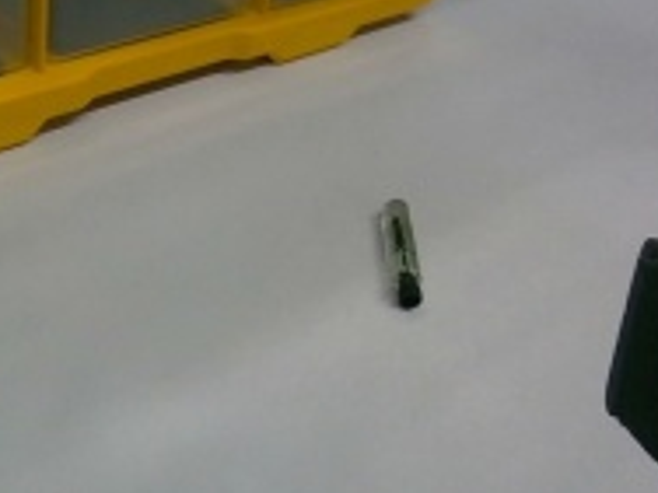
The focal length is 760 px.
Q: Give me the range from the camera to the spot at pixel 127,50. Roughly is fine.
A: 31 cm
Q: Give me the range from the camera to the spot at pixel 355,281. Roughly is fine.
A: 28 cm
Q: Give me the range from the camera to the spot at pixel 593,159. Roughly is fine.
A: 39 cm
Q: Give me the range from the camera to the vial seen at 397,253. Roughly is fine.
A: 29 cm
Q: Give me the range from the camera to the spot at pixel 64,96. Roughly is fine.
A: 29 cm
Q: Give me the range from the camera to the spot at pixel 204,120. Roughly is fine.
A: 33 cm
